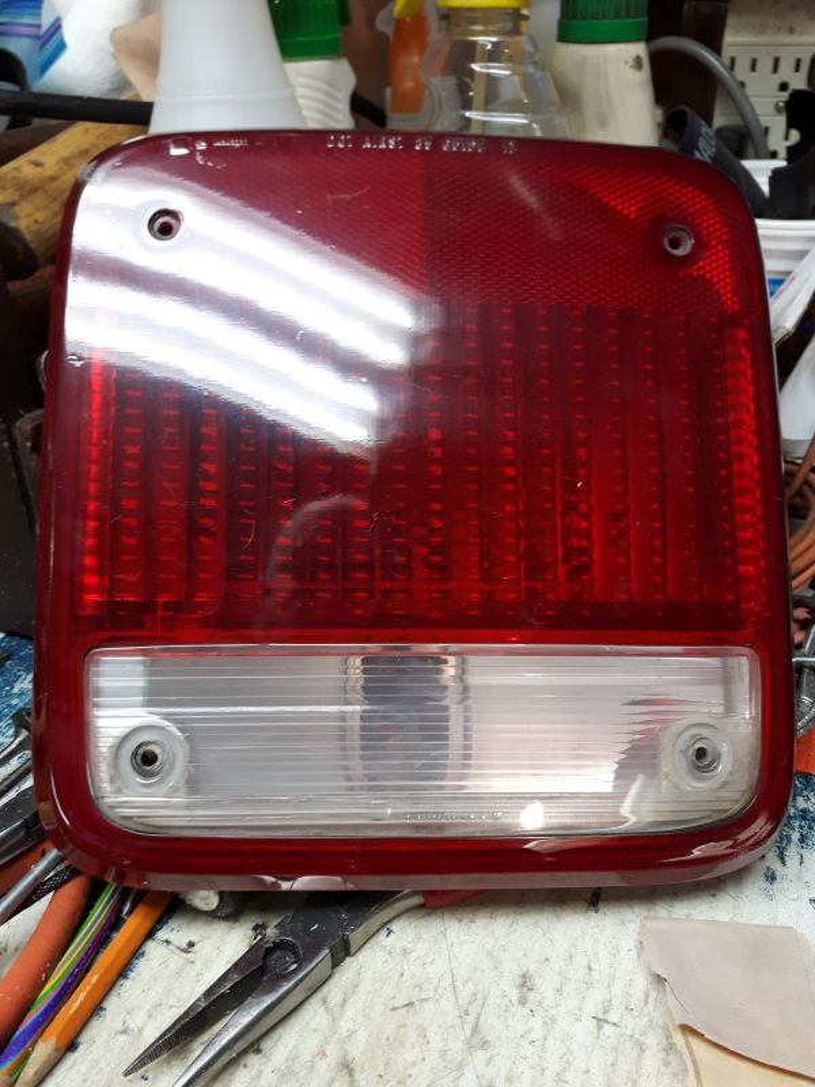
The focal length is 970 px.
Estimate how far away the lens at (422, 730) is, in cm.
30.1
